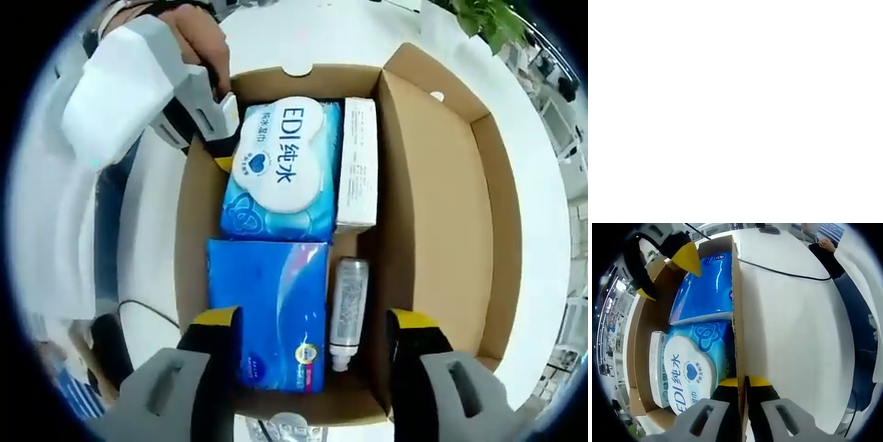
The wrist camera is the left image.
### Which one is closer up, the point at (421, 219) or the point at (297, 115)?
The point at (421, 219) is closest.

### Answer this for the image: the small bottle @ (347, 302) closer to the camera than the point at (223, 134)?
no

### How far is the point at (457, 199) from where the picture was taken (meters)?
I'd say 0.12 m.

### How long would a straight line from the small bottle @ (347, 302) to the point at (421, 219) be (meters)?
Roughly 0.09 m.

